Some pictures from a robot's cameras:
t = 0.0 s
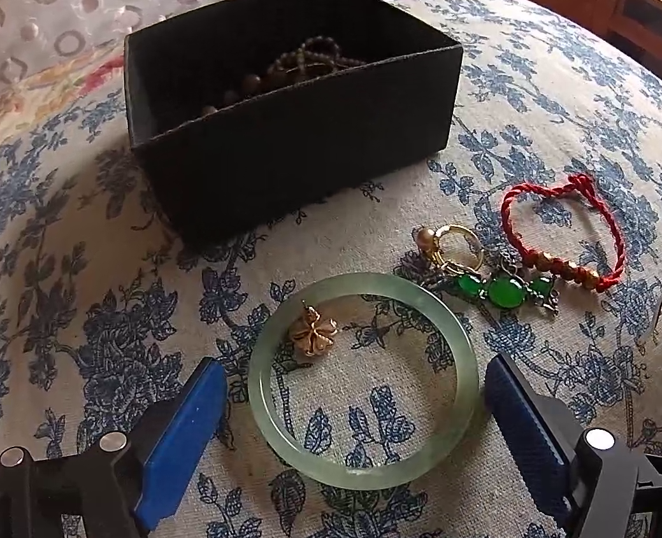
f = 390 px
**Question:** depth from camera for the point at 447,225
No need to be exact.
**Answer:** Approximately 143 mm.

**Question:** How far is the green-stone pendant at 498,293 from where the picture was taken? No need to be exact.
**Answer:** I'd say 131 mm.

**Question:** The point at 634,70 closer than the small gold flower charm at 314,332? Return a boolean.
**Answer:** False

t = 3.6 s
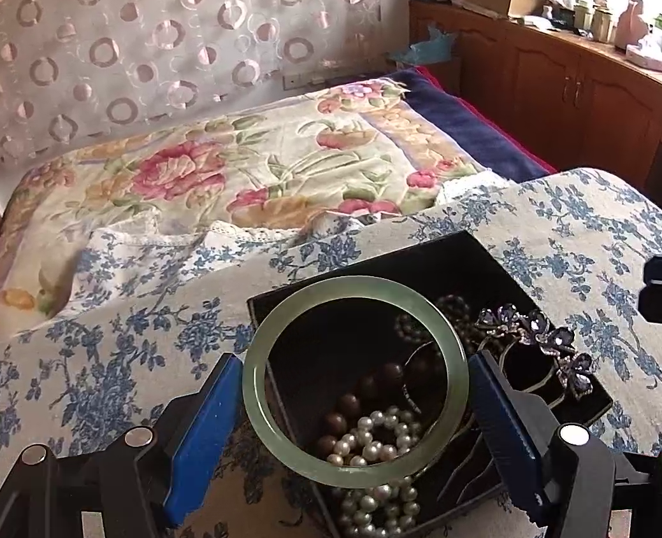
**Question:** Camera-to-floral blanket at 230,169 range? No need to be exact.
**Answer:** 964 mm or so.

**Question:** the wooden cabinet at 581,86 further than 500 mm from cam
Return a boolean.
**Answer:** True

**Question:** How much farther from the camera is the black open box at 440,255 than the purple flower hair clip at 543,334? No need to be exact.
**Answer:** 60 mm, approximately.

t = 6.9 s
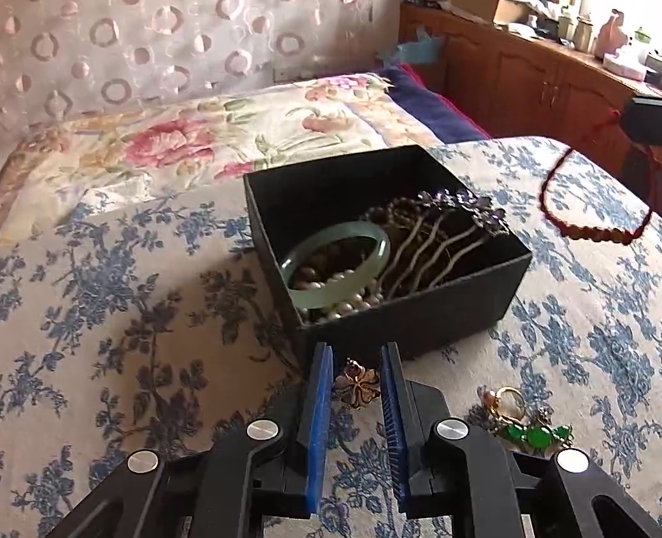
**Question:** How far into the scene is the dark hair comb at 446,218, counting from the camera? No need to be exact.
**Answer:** Looks like 215 mm.

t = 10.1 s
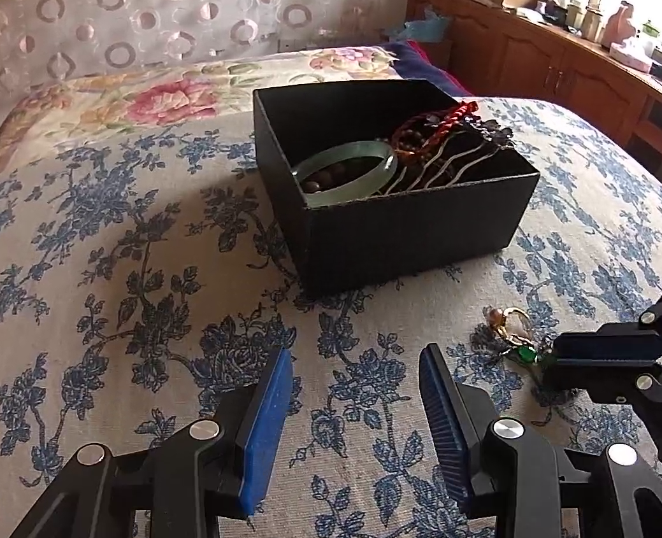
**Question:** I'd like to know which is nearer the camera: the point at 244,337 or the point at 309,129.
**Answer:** Closer: the point at 244,337

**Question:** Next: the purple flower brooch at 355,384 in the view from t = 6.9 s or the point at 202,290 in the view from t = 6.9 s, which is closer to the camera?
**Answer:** The purple flower brooch at 355,384 in the view from t = 6.9 s is nearer.

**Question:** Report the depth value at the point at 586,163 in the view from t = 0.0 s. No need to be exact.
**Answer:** Looks like 169 mm.

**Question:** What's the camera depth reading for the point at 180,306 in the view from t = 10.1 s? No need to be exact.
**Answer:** 184 mm from the camera.

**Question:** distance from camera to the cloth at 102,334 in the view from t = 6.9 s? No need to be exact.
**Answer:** Roughly 219 mm.

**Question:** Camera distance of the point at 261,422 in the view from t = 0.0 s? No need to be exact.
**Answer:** Roughly 113 mm.

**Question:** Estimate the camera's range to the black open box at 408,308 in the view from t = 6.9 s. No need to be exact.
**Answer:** It's about 172 mm away.

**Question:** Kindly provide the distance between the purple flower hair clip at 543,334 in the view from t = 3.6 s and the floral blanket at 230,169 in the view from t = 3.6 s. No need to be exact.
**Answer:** Somewhere around 929 mm.

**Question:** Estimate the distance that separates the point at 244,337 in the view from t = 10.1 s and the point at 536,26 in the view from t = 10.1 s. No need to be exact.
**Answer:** It comes to 1656 mm.

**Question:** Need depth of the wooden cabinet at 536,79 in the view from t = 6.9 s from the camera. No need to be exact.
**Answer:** Depth: 1265 mm.

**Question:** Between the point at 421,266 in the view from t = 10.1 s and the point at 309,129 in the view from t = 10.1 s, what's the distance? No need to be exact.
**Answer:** Close to 123 mm.

